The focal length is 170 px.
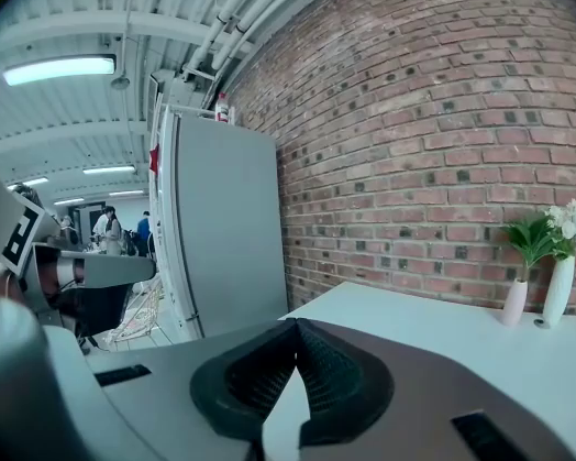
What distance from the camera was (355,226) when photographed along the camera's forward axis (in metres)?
0.65

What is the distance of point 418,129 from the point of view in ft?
1.38

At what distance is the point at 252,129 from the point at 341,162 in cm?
85.2

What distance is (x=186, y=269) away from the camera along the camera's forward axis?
579 mm

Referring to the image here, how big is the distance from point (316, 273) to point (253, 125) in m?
1.14

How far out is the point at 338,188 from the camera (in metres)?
0.69

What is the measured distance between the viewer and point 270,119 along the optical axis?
0.98 m

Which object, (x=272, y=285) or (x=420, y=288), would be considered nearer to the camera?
(x=420, y=288)

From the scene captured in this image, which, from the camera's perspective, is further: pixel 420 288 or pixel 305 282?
pixel 305 282

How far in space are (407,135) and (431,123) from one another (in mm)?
94

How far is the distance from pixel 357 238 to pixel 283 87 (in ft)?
3.32

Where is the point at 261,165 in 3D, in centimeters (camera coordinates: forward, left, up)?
(81.2, 13.8, 33.0)

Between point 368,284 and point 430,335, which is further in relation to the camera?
point 368,284

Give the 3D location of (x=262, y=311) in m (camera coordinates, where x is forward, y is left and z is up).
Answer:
(0.819, 0.140, -0.430)

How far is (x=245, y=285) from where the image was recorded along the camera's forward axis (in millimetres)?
759

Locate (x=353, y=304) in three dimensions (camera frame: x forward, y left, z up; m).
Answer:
(0.513, -0.223, -0.252)

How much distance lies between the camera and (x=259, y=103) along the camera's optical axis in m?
1.06

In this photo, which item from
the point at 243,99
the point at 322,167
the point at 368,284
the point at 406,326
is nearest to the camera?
the point at 406,326

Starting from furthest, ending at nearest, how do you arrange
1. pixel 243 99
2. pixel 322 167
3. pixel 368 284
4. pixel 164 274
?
pixel 243 99
pixel 164 274
pixel 322 167
pixel 368 284

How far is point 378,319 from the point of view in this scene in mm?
406

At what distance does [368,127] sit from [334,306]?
681 millimetres

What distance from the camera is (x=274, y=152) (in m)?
0.87

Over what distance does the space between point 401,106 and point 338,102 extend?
28.8 cm
